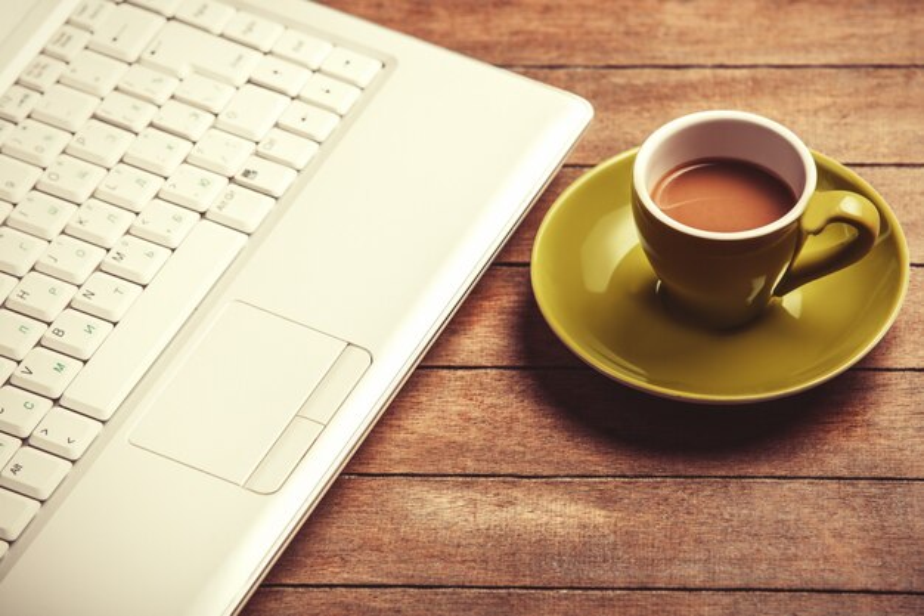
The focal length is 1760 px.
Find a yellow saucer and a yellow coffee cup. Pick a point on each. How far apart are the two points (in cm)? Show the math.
Yellow saucer: at (688, 353), depth ≈ 68.8 cm
Yellow coffee cup: at (750, 253), depth ≈ 65.2 cm
Offset in the image plane ≈ 4.2 cm
Depth offset = 68.8 − 65.2 = 3.6 cm
Distance = √(offset in the image plane² + depth offset²) = √(4.2² + 3.6²) = 5.5 cm
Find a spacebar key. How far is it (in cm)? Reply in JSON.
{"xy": [152, 321], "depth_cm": 67.1}
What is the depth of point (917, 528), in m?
0.656
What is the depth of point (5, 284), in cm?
67.6
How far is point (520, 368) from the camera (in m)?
0.711
